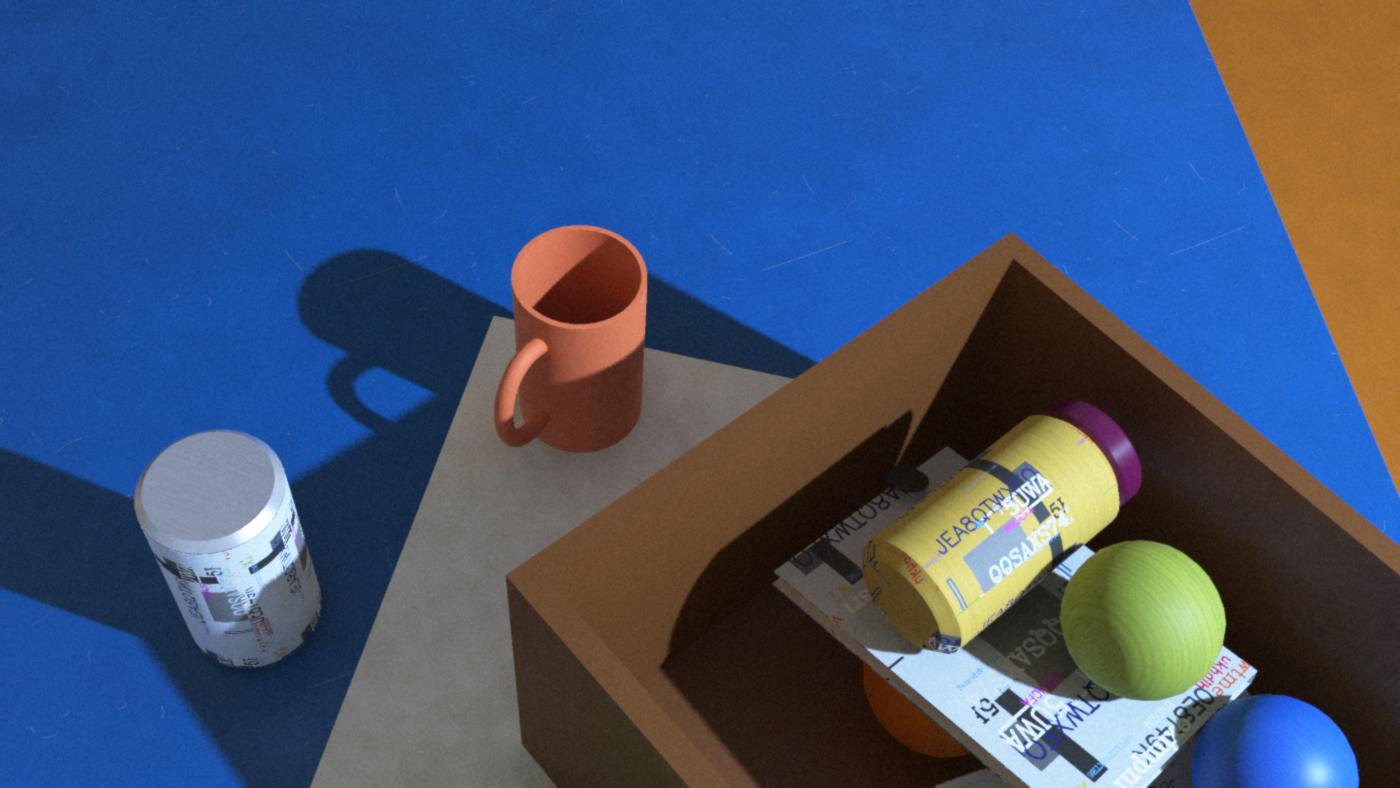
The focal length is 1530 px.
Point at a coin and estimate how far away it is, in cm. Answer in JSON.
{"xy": [906, 479], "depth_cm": 74.8}
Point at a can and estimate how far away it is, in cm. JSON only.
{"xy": [230, 546], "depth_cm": 67.0}
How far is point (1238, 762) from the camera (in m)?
0.63
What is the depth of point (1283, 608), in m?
0.70
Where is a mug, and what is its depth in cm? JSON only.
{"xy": [575, 361], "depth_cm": 78.1}
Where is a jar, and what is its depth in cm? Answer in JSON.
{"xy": [1000, 525], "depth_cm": 65.3}
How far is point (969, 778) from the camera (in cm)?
68.2
